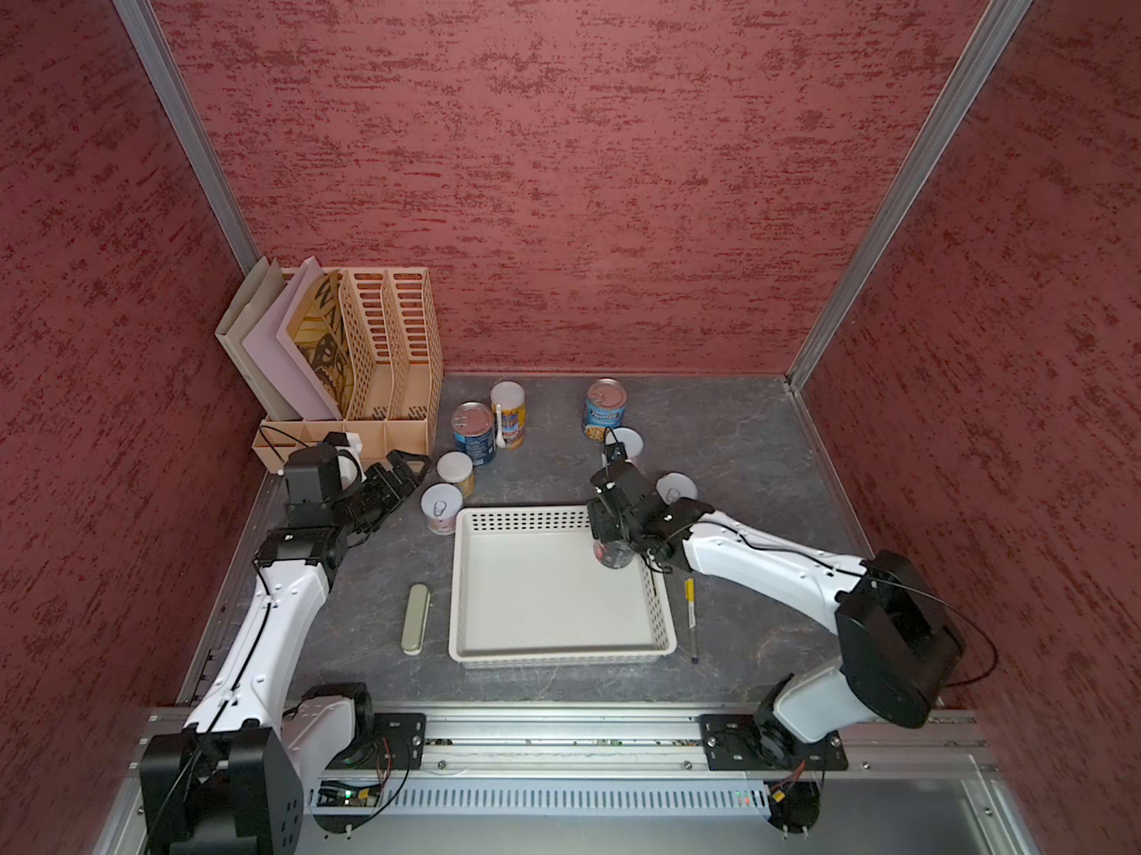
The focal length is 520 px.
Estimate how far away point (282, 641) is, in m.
0.477
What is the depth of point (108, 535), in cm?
69.0
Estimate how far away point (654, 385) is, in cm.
122.5
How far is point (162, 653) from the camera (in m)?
0.786
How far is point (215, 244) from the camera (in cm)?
93.1
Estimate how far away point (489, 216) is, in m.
0.960
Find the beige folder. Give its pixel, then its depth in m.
(264, 283), 0.957 m
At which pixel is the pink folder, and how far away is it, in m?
(273, 344), 0.881 m
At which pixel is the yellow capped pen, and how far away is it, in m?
(691, 583), 0.899 m
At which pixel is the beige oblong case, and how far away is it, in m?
(419, 597), 0.857 m
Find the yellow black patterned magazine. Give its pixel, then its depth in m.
(321, 329), 1.004 m
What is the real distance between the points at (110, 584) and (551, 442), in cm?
76.3
